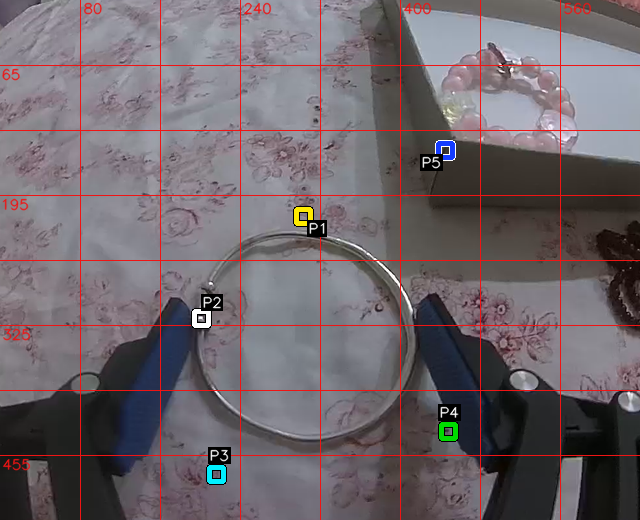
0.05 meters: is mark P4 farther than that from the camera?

Yes

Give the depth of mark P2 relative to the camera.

About 0.125 meters

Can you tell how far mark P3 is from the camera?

About 0.101 meters

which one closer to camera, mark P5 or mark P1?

Mark P5

